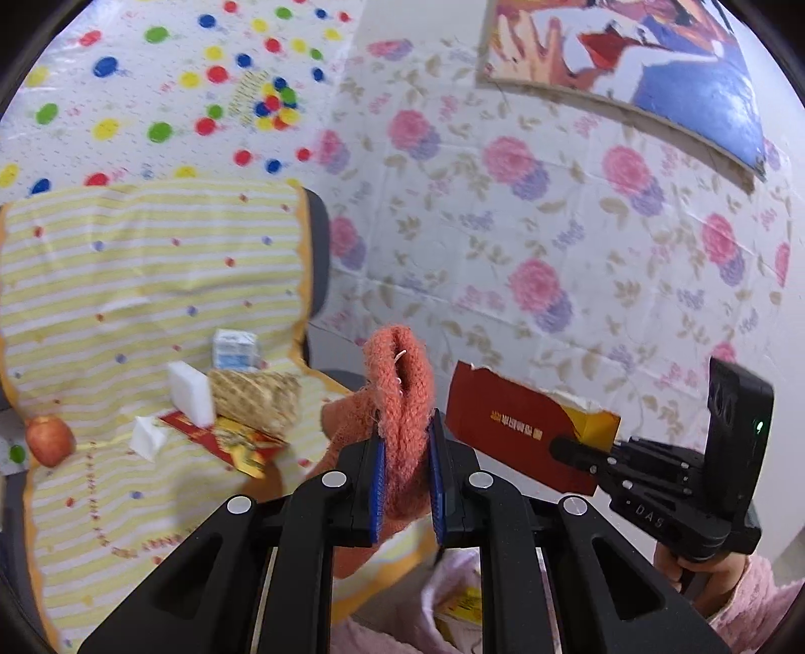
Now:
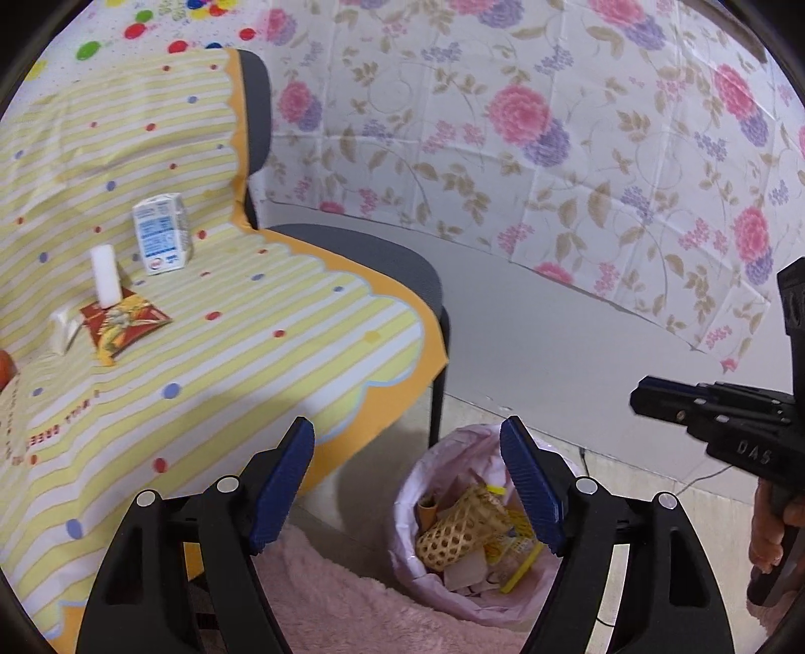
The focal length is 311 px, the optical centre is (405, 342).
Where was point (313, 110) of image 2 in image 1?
[357, 250]
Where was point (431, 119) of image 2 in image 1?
[462, 283]
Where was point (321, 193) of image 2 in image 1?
[358, 329]
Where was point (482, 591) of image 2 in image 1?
out of view
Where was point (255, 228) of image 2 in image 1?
[309, 365]
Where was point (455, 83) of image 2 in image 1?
[485, 252]
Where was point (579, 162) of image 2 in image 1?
[578, 327]
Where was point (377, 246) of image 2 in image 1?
hidden
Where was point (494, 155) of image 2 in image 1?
[510, 321]
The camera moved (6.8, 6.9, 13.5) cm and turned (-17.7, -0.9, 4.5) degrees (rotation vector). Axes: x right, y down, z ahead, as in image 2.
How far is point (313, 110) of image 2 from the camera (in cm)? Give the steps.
Same point in image 1: (357, 250)
Lens distortion: too large to triangulate
Estimated depth ≈ 52.5 cm
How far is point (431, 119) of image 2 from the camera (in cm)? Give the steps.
Same point in image 1: (462, 283)
Lens distortion: too large to triangulate
Estimated depth ≈ 45.5 cm
